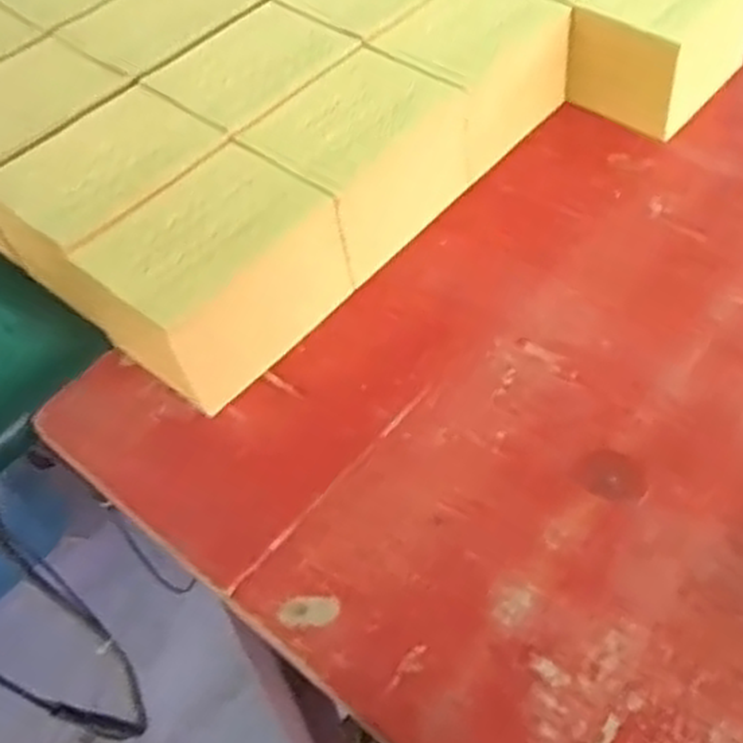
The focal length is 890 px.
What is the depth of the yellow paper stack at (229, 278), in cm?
68.8
